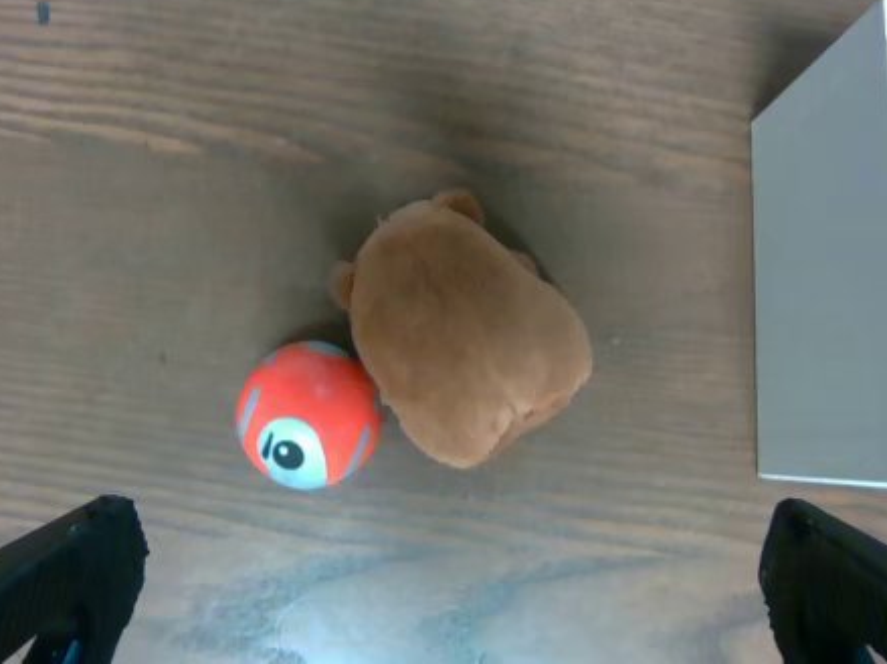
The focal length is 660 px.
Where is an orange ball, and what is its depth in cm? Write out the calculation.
Location: (306, 404)
Opposite edges: (268, 356), (348, 476)
Span in the image = √((348 − 268)² + (476 − 356)²) = 144 px
Actual span ≈ 5.7 cm
Depth = focal length × actual span / span in the image = 660 × 5.7 / 144 = 26.1 cm
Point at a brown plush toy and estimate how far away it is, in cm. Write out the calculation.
Location: (471, 342)
Opposite edges: (375, 379), (537, 272)
Span in the image = √((537 − 375)² + (379 − 272)²) = 194 px
Actual span ≈ 7.2 cm
Depth = focal length × actual span / span in the image = 660 × 7.2 / 194 = 24.5 cm
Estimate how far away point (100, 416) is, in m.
0.295
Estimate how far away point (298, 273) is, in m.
0.316
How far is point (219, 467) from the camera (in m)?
0.294
